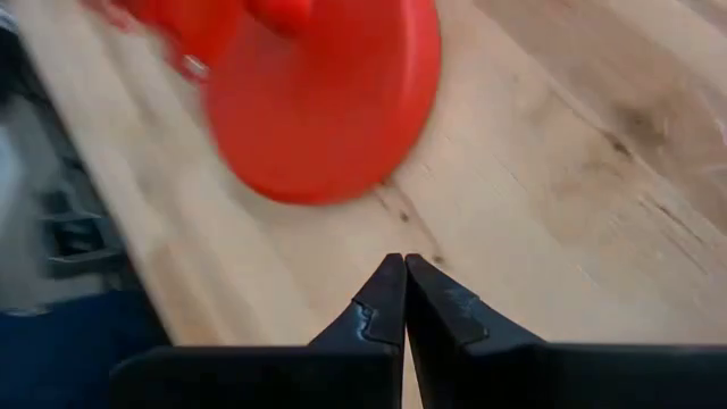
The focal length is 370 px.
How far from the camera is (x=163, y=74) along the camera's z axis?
0.288 meters

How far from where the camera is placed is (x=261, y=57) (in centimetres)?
21.0

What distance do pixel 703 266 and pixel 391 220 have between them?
0.417ft

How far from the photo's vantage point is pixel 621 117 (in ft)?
0.463

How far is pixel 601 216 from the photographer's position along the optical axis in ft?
0.482

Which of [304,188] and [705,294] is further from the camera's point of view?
[304,188]

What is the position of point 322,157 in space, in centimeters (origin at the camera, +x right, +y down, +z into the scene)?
(-2.5, -2.5, 19.3)

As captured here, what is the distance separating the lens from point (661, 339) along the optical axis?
140 mm

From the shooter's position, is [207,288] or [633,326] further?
[207,288]

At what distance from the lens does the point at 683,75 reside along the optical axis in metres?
0.131

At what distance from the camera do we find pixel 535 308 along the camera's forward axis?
16.2cm

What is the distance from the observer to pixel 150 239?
31.1 cm

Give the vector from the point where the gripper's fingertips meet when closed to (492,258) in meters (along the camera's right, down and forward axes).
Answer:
(0.046, 0.006, 0.060)

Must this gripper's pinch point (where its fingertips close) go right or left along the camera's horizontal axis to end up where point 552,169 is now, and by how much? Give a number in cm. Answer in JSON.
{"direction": "right", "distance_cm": 6.6}

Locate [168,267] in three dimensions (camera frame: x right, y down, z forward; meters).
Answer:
(-0.166, 0.051, 0.300)

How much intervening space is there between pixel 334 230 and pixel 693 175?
0.162 meters

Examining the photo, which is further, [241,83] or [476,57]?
[241,83]

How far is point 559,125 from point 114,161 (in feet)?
1.186

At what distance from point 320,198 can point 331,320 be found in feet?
0.247

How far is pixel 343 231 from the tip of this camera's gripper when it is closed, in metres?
0.105

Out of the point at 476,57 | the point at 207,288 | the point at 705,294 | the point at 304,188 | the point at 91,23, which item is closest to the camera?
the point at 705,294

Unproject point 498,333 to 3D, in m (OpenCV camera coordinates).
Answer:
(0.021, 0.021, 0.061)

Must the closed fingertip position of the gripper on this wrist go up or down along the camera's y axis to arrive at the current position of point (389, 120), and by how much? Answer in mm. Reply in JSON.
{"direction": "up", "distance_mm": 59}

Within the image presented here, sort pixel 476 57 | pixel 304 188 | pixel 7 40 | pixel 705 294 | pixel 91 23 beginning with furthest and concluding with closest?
pixel 7 40 → pixel 91 23 → pixel 304 188 → pixel 476 57 → pixel 705 294

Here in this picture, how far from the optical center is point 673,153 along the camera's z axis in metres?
0.134

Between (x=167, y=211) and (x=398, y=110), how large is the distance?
222 millimetres

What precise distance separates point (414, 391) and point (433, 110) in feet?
0.479
